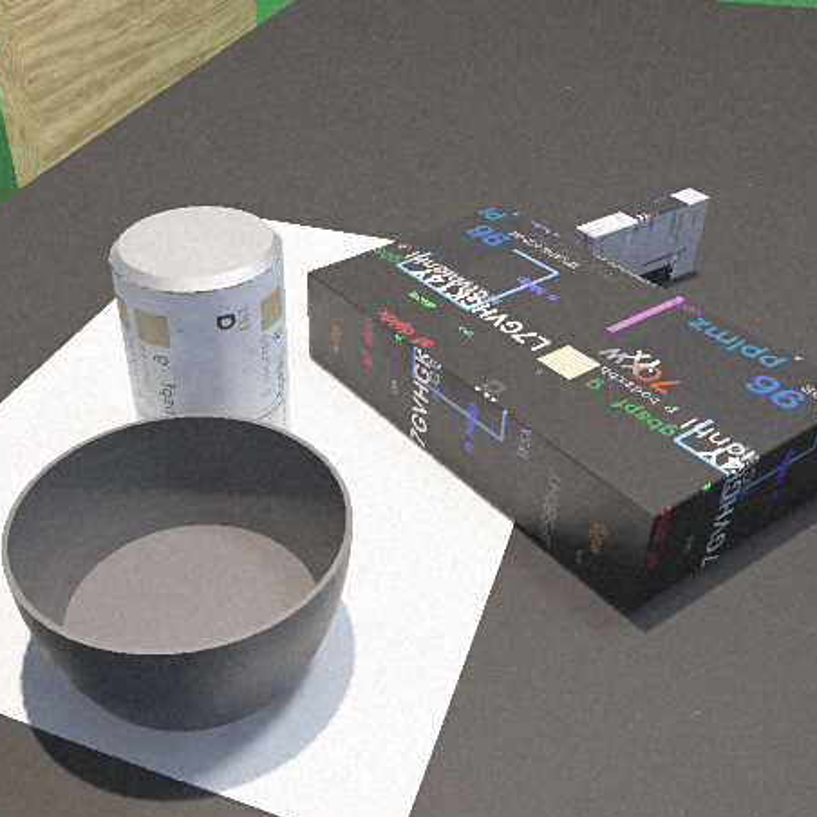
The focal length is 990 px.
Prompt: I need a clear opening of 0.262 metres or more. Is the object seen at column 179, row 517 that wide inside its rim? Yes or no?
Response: No

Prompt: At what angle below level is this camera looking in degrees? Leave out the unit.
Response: 36

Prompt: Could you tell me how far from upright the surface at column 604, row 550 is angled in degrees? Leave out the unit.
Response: 0

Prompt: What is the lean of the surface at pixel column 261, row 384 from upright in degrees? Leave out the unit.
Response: 0

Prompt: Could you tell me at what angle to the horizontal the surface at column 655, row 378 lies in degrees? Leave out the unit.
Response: 0

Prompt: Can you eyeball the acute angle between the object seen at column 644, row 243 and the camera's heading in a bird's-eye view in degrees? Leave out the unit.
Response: 53

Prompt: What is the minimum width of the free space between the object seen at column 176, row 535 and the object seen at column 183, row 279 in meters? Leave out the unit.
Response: 0.019

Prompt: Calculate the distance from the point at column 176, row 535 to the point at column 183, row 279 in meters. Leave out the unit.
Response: 0.110

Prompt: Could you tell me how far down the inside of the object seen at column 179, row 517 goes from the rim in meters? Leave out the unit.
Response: 0.051

